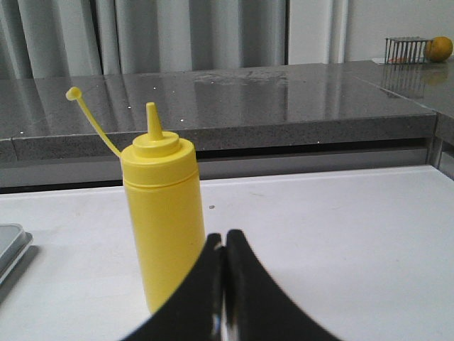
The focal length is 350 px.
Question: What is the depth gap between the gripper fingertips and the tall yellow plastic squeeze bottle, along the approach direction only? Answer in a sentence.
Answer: That'd be 5.9 inches.

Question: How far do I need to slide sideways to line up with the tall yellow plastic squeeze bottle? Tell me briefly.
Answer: 2.1 inches to the left or so.

